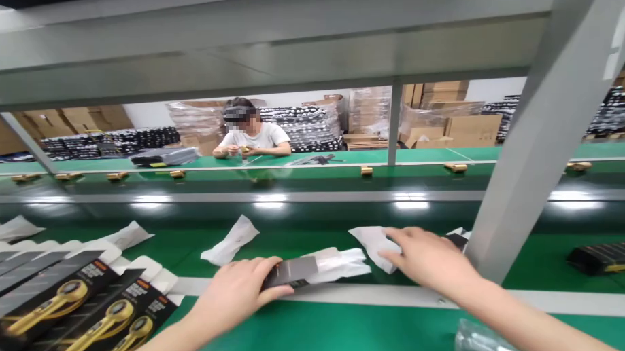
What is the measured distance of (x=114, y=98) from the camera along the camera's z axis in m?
1.058

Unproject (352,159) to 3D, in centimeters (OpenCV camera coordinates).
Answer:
(22.4, -11.6, 118.5)

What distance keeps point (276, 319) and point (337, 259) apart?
143mm

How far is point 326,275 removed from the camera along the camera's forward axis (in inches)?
12.52

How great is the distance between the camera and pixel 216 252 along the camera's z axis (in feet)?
1.435

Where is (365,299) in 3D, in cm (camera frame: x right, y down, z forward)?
(8.1, 25.1, 31.0)

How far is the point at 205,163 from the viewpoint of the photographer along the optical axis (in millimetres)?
1457

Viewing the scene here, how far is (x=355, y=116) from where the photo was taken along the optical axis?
4.778m

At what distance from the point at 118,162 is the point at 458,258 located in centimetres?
179.6

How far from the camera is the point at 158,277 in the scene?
1.271ft

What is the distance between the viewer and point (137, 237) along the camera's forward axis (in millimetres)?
564

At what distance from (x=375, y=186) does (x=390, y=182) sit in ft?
0.324

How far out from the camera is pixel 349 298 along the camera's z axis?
1.022ft

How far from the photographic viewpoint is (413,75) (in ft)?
2.580

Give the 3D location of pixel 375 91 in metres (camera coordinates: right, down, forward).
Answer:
(1.406, -2.459, 4.720)
